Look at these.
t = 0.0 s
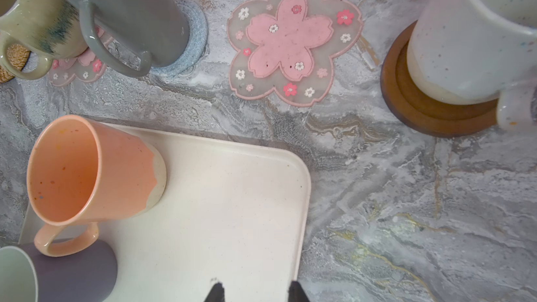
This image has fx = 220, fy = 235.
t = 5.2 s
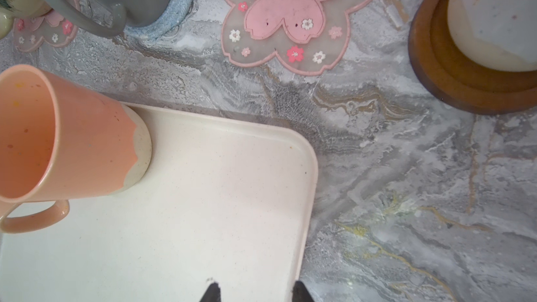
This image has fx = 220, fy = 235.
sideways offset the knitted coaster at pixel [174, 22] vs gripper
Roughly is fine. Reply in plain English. Taken left-right from the claw, the knitted coaster at pixel [174, 22] is located 8 cm to the left.
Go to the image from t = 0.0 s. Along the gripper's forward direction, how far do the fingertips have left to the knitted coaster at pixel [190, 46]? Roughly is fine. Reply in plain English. For the fingertips to be even with the knitted coaster at pixel [190, 46], the arm must advance 26 cm.
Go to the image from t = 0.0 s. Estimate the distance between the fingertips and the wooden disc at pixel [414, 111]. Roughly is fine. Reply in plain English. The separation between the fingertips and the wooden disc at pixel [414, 111] measures 21 cm.
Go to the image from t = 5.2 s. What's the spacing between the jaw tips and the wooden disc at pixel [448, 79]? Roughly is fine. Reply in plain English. From the fingertips, the distance to the wooden disc at pixel [448, 79] comes to 19 cm.
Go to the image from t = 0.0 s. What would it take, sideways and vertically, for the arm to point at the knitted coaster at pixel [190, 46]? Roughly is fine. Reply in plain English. Aiming the tool tip at the knitted coaster at pixel [190, 46] without moving forward requires 8 cm to the left and 9 cm up.
